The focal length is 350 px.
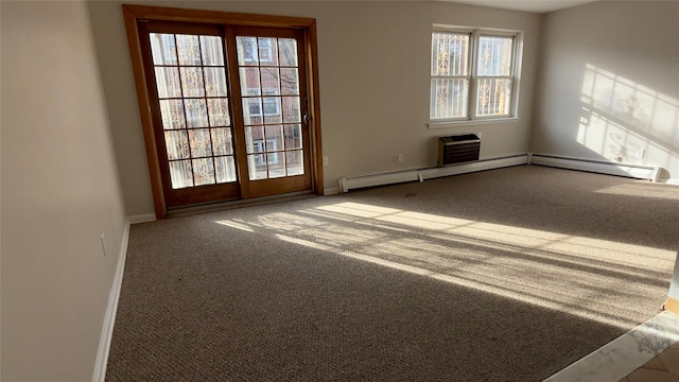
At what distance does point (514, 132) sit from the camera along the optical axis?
5.93 m

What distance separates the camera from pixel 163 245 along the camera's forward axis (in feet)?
9.85

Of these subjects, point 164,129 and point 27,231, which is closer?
point 27,231

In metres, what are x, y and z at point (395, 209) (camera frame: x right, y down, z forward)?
(0.62, 0.21, 3.88)

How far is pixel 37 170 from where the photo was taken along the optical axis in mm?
1228

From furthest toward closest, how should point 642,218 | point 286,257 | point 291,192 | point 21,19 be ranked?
1. point 291,192
2. point 642,218
3. point 286,257
4. point 21,19

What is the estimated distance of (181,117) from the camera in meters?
3.73

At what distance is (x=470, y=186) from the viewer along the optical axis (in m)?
4.77

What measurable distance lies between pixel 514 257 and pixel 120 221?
3272mm

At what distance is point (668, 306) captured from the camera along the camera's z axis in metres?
1.92

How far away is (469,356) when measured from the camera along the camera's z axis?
165 cm

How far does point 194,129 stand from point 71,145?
6.90 ft

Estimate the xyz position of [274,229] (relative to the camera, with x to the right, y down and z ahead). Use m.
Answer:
(-0.62, 0.37, 3.33)

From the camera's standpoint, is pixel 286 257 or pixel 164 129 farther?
pixel 164 129

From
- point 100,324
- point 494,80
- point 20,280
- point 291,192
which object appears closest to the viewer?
point 20,280

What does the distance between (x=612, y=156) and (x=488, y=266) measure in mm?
4081

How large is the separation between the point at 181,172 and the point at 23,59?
2.65 m

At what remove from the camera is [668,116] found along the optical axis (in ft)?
14.8

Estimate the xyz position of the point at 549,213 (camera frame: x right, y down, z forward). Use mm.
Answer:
(2156, 235, 3590)

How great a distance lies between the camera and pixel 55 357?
1.12 metres

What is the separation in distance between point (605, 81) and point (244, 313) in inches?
229

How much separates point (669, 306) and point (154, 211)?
165 inches

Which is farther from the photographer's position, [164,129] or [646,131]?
[646,131]
